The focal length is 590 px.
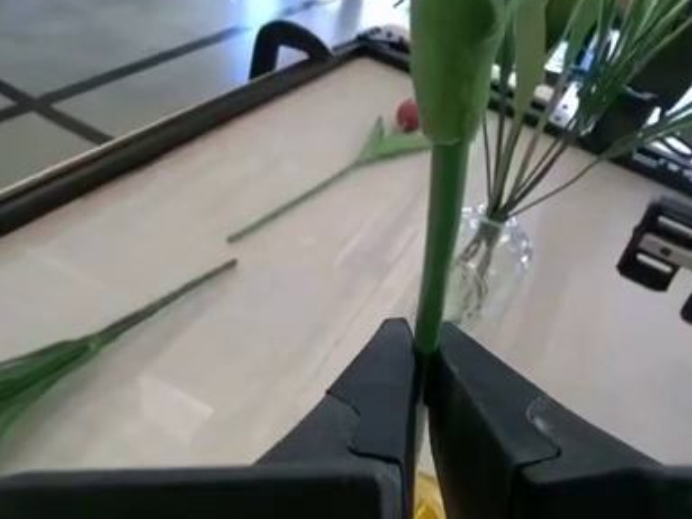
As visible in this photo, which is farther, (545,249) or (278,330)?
(545,249)

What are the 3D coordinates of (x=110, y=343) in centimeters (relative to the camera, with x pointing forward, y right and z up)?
(37.2, -14.7, -5.2)

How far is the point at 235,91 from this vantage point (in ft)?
2.070

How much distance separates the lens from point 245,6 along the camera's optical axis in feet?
10.048

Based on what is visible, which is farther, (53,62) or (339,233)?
(53,62)

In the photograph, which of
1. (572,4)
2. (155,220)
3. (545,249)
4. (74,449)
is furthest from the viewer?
(545,249)

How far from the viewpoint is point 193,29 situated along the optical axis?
270.1cm

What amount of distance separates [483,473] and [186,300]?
0.369 metres

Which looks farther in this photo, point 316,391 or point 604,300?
point 604,300

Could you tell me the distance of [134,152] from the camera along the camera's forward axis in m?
0.512

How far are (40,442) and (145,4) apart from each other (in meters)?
2.916

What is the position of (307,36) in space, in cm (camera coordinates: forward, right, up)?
(73.6, -4.9, 28.2)

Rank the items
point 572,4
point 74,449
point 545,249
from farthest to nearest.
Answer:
1. point 545,249
2. point 74,449
3. point 572,4

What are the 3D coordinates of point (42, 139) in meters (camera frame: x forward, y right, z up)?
(1.820, -0.937, 0.371)

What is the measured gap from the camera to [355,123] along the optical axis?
670 millimetres

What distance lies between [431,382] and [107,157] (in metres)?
0.469

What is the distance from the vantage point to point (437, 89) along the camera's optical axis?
0.079m

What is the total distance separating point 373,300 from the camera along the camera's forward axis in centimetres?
45.7

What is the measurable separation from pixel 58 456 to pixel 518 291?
36.5 cm

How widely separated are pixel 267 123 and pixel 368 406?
58.2 cm

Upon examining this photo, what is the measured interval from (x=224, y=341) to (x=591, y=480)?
36.7 centimetres

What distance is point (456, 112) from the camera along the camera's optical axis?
80 mm

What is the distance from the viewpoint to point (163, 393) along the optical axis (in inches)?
13.91
